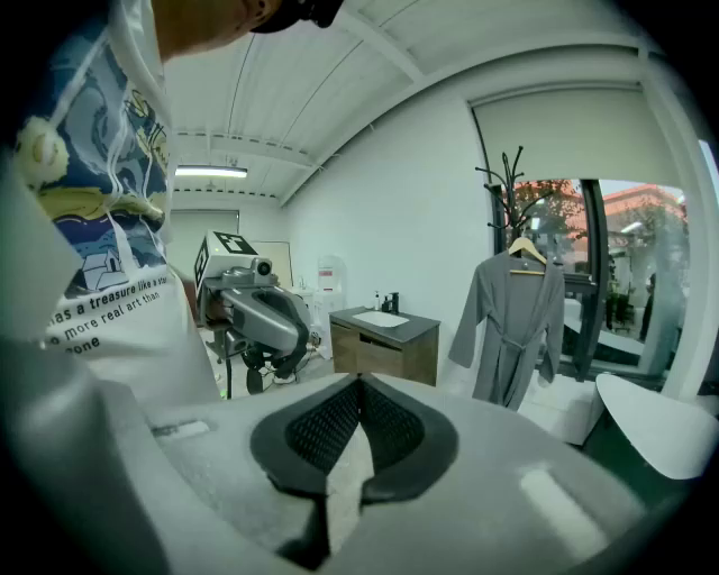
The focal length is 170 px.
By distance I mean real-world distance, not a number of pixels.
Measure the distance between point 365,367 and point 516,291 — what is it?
97.0 cm

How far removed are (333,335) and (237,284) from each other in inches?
49.82

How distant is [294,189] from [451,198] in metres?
2.92

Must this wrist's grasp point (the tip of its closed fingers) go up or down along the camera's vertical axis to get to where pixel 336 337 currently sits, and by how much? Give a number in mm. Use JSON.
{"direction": "down", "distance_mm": 354}

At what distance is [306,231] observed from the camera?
8.735 ft

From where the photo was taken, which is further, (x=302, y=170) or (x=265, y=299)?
(x=302, y=170)

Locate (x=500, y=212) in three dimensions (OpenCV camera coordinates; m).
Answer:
(0.998, -0.531, 0.952)

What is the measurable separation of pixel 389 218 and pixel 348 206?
0.63m

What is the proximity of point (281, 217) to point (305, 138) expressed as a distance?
2.17m

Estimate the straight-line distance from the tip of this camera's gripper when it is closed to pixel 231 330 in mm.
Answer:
168

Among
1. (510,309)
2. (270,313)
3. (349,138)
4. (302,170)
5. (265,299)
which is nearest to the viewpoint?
(270,313)

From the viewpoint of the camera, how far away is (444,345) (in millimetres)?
1127

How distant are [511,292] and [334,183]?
7.224 feet

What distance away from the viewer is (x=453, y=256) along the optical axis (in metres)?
1.04

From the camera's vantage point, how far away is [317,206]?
2346 millimetres

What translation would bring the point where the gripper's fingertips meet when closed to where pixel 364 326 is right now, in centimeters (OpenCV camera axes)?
(3.2, 20.3, 98.2)

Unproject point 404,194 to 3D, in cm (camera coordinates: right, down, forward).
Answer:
(36.3, -75.5, 126.5)

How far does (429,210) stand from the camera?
1130 mm

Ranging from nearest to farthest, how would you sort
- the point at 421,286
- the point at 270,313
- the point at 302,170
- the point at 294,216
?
1. the point at 270,313
2. the point at 421,286
3. the point at 302,170
4. the point at 294,216

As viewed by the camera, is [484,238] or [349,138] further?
[349,138]

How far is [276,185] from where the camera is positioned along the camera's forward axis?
9.758 ft

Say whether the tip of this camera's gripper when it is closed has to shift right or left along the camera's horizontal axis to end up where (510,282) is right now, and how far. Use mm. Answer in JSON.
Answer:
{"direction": "right", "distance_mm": 663}

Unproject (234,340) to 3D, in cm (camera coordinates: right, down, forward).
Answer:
(-15.7, 6.7, 17.7)

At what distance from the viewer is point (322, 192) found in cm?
221.8

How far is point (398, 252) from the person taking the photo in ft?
4.50

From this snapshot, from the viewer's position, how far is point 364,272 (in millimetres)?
1691
